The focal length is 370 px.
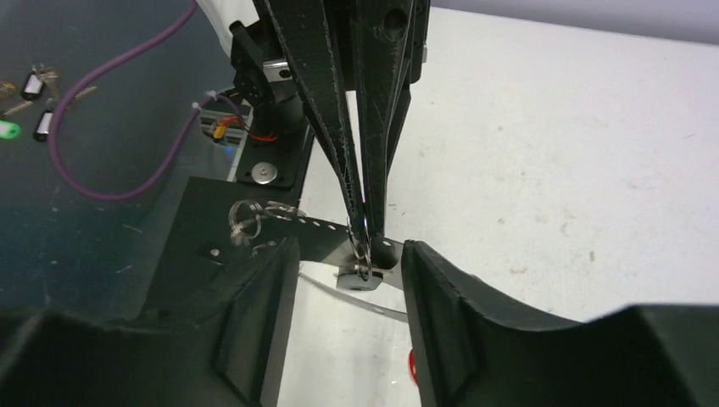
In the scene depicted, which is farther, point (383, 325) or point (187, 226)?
point (187, 226)

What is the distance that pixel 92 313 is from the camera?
1.204ft

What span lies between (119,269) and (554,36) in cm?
68.5

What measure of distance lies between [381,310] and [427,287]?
0.915 feet

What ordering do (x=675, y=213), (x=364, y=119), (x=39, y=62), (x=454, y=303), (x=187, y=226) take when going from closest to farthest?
(x=454, y=303), (x=364, y=119), (x=187, y=226), (x=675, y=213), (x=39, y=62)

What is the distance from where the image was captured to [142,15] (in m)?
0.55

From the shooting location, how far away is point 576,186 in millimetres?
463

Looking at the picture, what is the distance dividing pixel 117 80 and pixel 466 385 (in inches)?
22.67

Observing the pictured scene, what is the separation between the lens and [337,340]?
37.0cm

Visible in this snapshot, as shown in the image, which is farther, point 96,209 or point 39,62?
point 39,62

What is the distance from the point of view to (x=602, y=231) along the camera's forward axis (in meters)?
0.44

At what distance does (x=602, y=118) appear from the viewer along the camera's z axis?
0.51 metres

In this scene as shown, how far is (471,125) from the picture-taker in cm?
49.4

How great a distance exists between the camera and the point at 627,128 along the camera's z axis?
508 millimetres

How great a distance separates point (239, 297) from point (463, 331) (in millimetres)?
53

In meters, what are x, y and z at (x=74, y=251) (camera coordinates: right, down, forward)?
(-0.305, 0.052, 0.392)

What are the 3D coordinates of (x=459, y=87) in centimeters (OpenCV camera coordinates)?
(14.6, -16.4, 52.3)

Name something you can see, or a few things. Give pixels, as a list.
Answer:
- keyring (364, 249)
